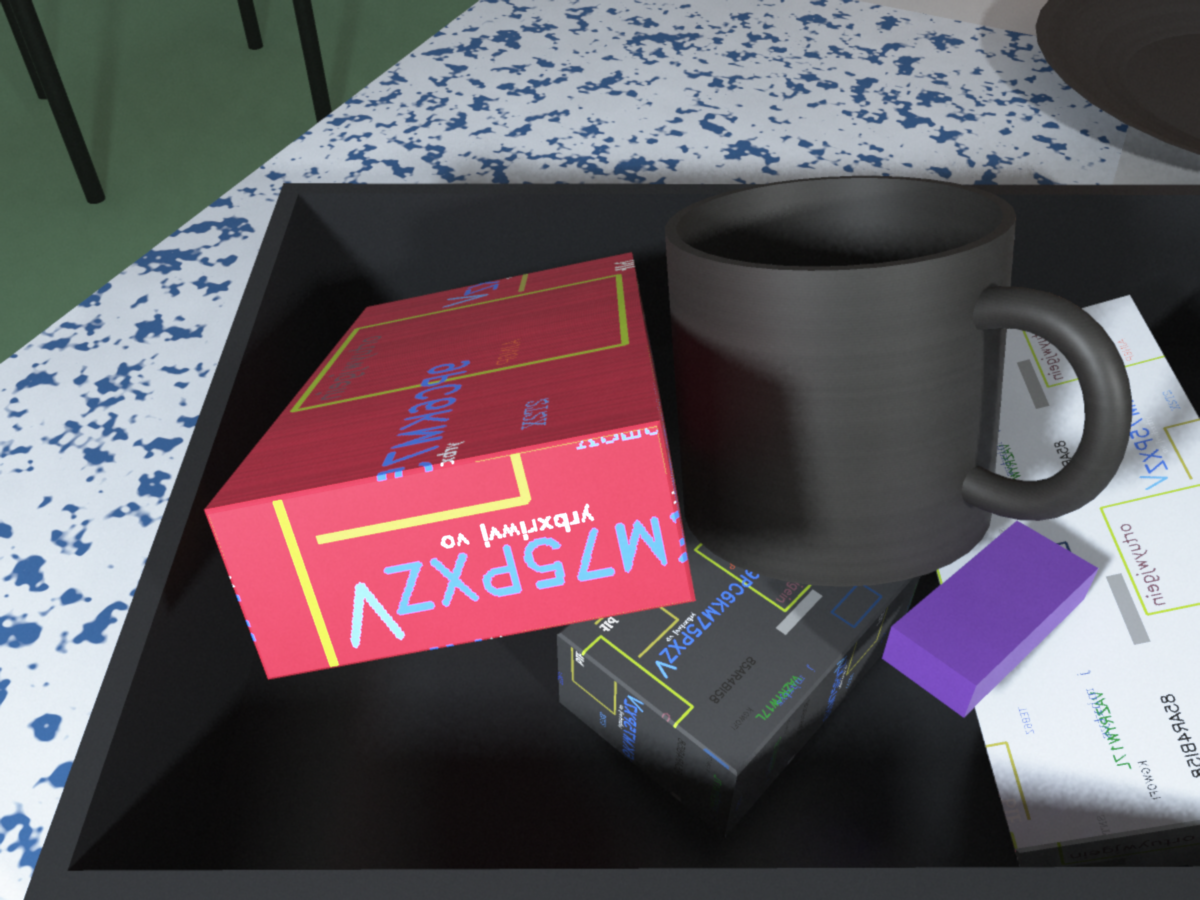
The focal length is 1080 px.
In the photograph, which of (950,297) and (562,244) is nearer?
(950,297)

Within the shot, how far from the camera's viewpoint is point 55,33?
6.811 feet

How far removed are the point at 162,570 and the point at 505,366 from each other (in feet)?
0.330

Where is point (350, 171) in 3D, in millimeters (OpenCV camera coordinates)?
(-124, -139, 538)

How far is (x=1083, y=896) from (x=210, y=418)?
0.247m

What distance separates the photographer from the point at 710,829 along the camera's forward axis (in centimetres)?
29.8

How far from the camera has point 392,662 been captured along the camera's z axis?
33.5 cm

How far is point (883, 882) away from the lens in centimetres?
21.6

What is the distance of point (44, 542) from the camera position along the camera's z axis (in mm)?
372

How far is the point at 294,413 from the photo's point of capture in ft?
0.854

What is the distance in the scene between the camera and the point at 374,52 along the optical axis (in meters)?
2.029

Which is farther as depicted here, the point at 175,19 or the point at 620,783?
the point at 175,19

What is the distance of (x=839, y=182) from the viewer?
31.6 centimetres

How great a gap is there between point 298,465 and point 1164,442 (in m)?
0.248

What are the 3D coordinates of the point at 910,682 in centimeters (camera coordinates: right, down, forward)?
(9.5, 7.1, 33.1)

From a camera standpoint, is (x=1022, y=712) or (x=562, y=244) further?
(x=562, y=244)

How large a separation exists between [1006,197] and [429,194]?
0.209 meters
